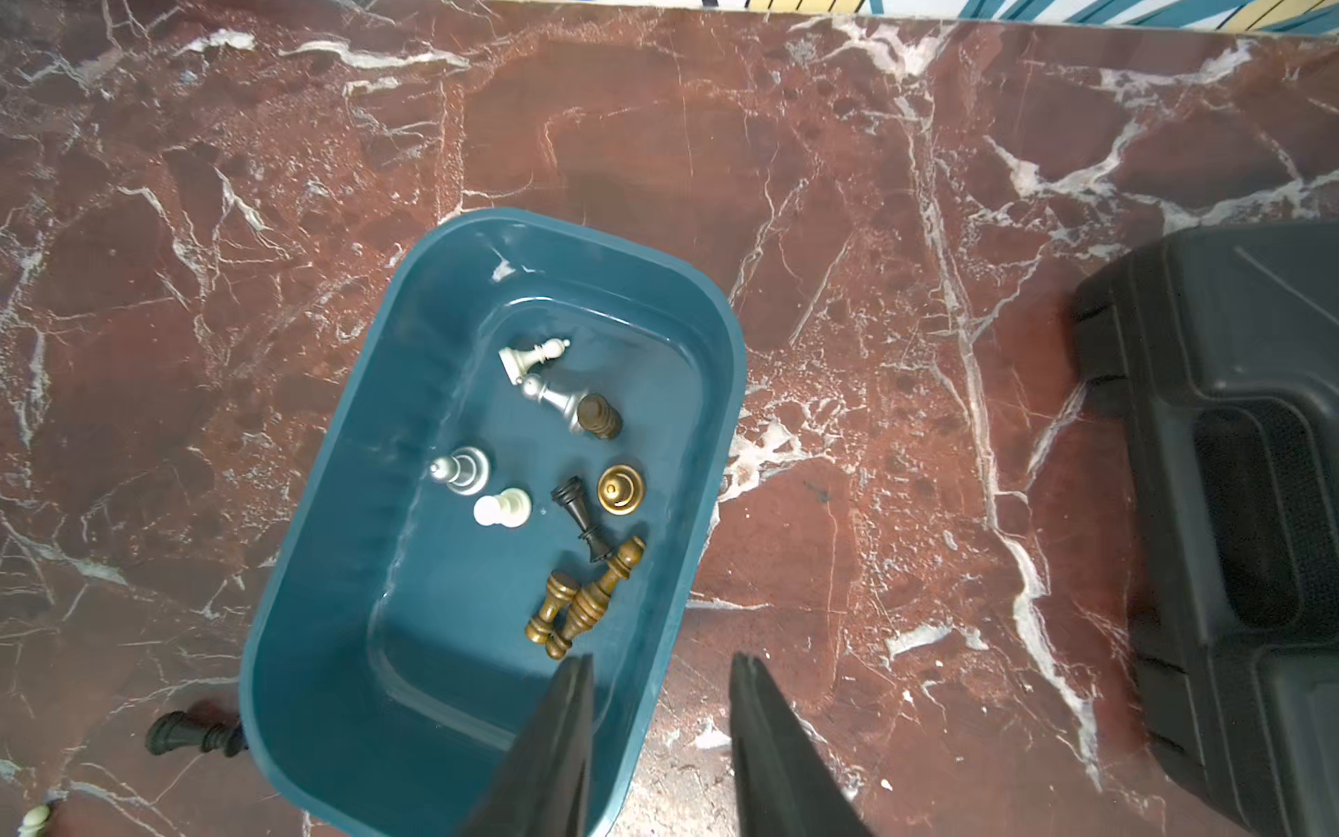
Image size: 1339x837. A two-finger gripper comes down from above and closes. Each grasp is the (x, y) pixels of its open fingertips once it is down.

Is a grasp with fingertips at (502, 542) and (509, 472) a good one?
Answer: Yes

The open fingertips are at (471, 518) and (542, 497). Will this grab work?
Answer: Yes

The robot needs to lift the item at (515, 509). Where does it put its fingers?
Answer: [[497, 459], [510, 558]]

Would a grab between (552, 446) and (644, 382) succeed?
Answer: Yes

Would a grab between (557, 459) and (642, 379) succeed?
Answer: Yes

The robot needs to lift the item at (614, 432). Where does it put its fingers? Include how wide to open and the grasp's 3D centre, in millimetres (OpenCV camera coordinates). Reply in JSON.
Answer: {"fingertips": [[580, 451], [624, 391]], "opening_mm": 37, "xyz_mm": [-28, 5, 242]}

